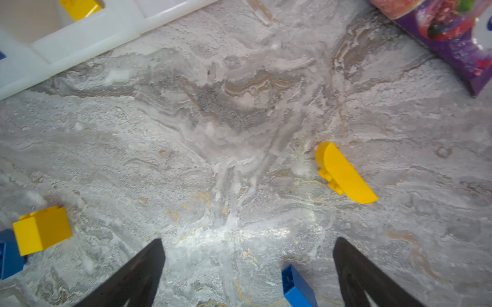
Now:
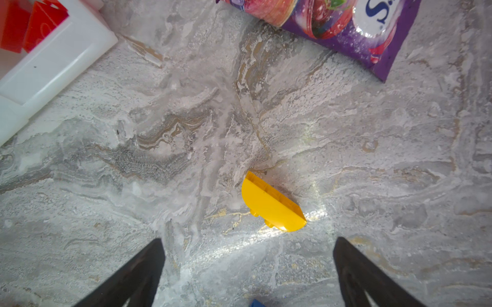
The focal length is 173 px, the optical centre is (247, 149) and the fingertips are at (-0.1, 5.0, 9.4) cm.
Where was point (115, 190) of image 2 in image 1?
[190, 124]
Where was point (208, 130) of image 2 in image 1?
[294, 94]
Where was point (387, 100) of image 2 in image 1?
[471, 115]
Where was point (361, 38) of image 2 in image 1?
[472, 48]
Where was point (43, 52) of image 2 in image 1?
out of view
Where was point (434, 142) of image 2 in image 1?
out of view
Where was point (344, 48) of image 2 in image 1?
[451, 54]
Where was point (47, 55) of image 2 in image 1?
out of view
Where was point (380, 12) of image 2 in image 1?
out of view
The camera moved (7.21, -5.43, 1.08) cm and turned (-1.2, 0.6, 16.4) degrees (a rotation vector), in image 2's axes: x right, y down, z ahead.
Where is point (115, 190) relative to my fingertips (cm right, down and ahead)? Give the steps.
Match in image 1: (190, 124)
Lens distortion: small
Without the rotation = (190, 124) rotated by (1.2, -0.6, -16.4) degrees = (183, 138)
Disparity in x = 183 - 115 = 68 px
Pixels from centre = 183 - 247 = -64 px
Depth = (focal length * move right - pixels from centre * move ahead) / disparity = (173 * 7.21 - (-64) * 1.08) / 68 = (1247.33 - (-69.12)) / 68 = 1316.45 / 68 = 19.4 cm
Right of the camera ~ -14.8 cm
Down from the camera ~ 4.3 cm
Offset = (right, down, depth) - fingertips = (-14.8, 4.3, 19.4) - (-0.1, 5.0, 9.4) = (-14.7, -0.7, 10.0) cm
If I closed now, would that point be between the fingertips? no
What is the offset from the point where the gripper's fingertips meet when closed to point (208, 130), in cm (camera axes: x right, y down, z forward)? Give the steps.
Match in image 1: (294, 94)
Lens distortion: small
Without the rotation = (294, 94) rotated by (1.2, -0.6, -16.4) degrees = (274, 79)
Disparity in x = 274 - 208 = 66 px
Pixels from centre = 274 - 247 = 27 px
Depth = (focal length * move right - pixels from centre * move ahead) / disparity = (173 * 7.21 - 27 * 1.08) / 66 = (1247.33 - 29.16) / 66 = 1218.17 / 66 = 18.5 cm
Right of the camera = (x - centre x) * depth / focal length = (208 - 247) * 18.5 / 173 = -4.2 cm
Down from the camera = (y - centre y) * depth / focal length = (130 - 149) * 18.5 / 173 = -2.0 cm
Offset = (right, down, depth) - fingertips = (-4.2, -2.0, 18.5) - (-0.1, 5.0, 9.4) = (-4.1, -7.0, 9.1) cm
If I closed now, would that point be between the fingertips? no
